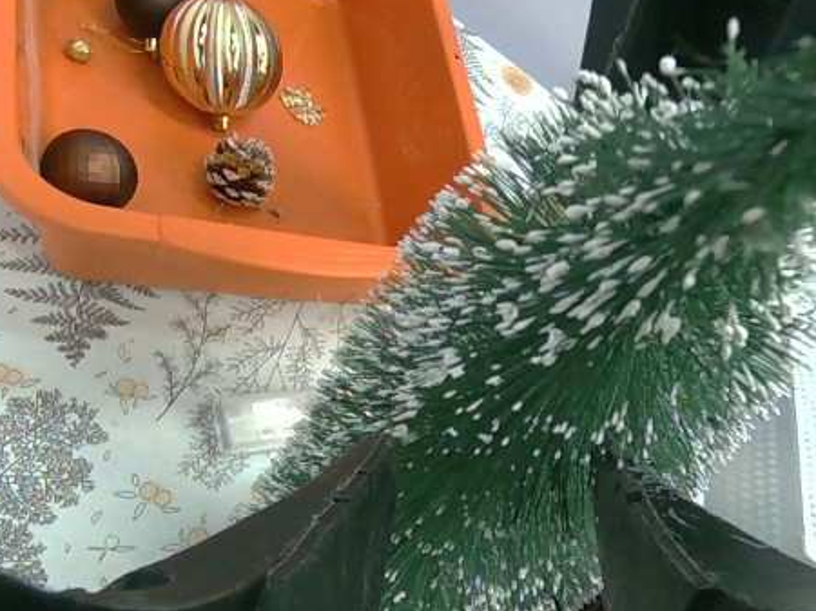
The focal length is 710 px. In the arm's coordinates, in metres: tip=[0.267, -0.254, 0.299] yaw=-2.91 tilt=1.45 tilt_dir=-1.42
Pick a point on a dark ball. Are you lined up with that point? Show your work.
Dark ball: at (87, 165)
Where the gripper would land if lowered straight down: (461, 475)
Error right in the picture ≈ -0.120 m
Error up in the picture ≈ 0.230 m
Picture right, in the arm's axes = (cos(yaw), sin(yaw)) = (cos(-2.91), sin(-2.91)) = (-0.973, -0.230)
Picture up, in the arm's axes = (-sin(yaw), cos(yaw)) = (0.230, -0.973)
Move = error right × picture right + error up × picture up = -0.120 × (-0.973, -0.230) + 0.230 × (0.230, -0.973) = (0.170, -0.196) m
Target = tip + move = (0.267, -0.254) + (0.170, -0.196) = (0.437, -0.450) m
Length of the move = √(0.170² + (-0.196)²) = 0.259 m
Lined up (within 0.02 m)? 0.259 ≥ 0.02, so no
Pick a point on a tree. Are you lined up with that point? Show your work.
Tree: at (602, 292)
Where the gripper would land if lowered straight down: (461, 475)
Error right in the picture ≈ -0.001 m
Error up in the picture ≈ 0.017 m
Picture right, in the arm's axes = (cos(yaw), sin(yaw)) = (cos(-2.91), sin(-2.91)) = (-0.973, -0.230)
Picture up, in the arm's axes = (-sin(yaw), cos(yaw)) = (0.230, -0.973)
Move = error right × picture right + error up × picture up = -0.001 × (-0.973, -0.230) + 0.017 × (0.230, -0.973) = (0.005, -0.016) m
Target = tip + move = (0.267, -0.254) + (0.005, -0.016) = (0.272, -0.270) m
Length of the move = √(0.005² + (-0.016)²) = 0.017 m
Lined up (within 0.02 m)? 0.017 < 0.02, so yes
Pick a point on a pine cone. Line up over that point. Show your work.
Pine cone: at (240, 167)
Where the gripper would land if lowered straight down: (461, 475)
Error right in the picture ≈ -0.045 m
Error up in the picture ≈ 0.277 m
Picture right, in the arm's axes = (cos(yaw), sin(yaw)) = (cos(-2.91), sin(-2.91)) = (-0.973, -0.230)
Picture up, in the arm's axes = (-sin(yaw), cos(yaw)) = (0.230, -0.973)
Move = error right × picture right + error up × picture up = -0.045 × (-0.973, -0.230) + 0.277 × (0.230, -0.973) = (0.107, -0.259) m
Target = tip + move = (0.267, -0.254) + (0.107, -0.259) = (0.374, -0.513) m
Length of the move = √(0.107² + (-0.259)²) = 0.280 m
Lined up already (within 0.02 m)? 0.280 ≥ 0.02, so no
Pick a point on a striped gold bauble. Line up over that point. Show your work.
Striped gold bauble: at (220, 53)
Where the gripper would land if lowered straight down: (461, 475)
Error right in the picture ≈ -0.078 m
Error up in the picture ≈ 0.338 m
Picture right, in the arm's axes = (cos(yaw), sin(yaw)) = (cos(-2.91), sin(-2.91)) = (-0.973, -0.230)
Picture up, in the arm's axes = (-sin(yaw), cos(yaw)) = (0.230, -0.973)
Move = error right × picture right + error up × picture up = -0.078 × (-0.973, -0.230) + 0.338 × (0.230, -0.973) = (0.154, -0.311) m
Target = tip + move = (0.267, -0.254) + (0.154, -0.311) = (0.421, -0.565) m
Length of the move = √(0.154² + (-0.311)²) = 0.347 m
Lined up already (within 0.02 m)? 0.347 ≥ 0.02, so no
